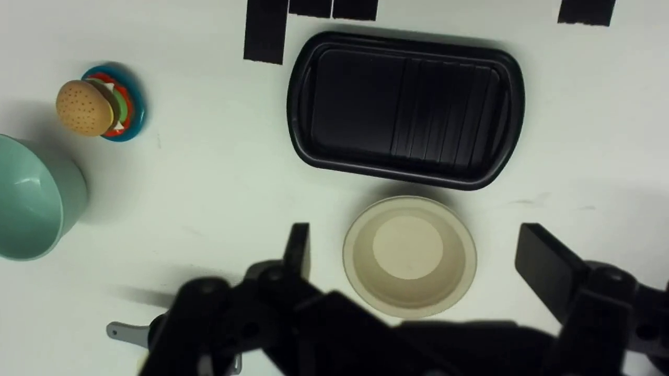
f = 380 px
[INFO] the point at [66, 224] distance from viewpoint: 20 in
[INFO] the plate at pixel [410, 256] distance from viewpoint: 19 in
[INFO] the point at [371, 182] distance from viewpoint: 19 in
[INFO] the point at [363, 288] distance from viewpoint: 19 in
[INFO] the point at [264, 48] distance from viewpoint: 18 in
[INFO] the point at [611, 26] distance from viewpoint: 15 in
